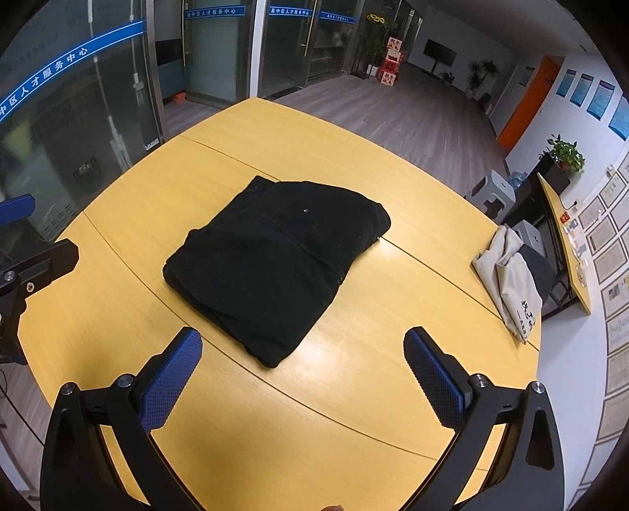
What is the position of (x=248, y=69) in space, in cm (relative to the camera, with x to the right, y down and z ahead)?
(-54.6, -179.7, 172.7)

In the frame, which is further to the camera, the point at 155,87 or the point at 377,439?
the point at 155,87

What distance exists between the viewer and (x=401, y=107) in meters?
2.896

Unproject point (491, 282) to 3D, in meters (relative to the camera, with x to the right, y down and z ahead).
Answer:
(0.507, 0.062, 0.519)

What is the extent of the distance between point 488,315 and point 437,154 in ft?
8.290

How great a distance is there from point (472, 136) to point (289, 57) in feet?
10.528

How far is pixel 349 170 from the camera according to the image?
67.8cm

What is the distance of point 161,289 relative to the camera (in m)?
0.415

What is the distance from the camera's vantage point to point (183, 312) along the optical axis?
40.2 centimetres

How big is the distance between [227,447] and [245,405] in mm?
87

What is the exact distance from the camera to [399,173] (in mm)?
717

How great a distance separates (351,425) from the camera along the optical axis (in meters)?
0.345

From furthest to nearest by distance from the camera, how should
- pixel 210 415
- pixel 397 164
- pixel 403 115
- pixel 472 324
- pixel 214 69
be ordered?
pixel 403 115 > pixel 214 69 > pixel 397 164 > pixel 472 324 > pixel 210 415

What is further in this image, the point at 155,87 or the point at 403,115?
the point at 403,115

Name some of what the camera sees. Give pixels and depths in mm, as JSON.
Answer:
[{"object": "table", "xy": [354, 393], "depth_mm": 377}]

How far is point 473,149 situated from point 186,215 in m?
3.889

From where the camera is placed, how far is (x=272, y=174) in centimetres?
61.8

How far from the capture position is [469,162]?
8.114 ft
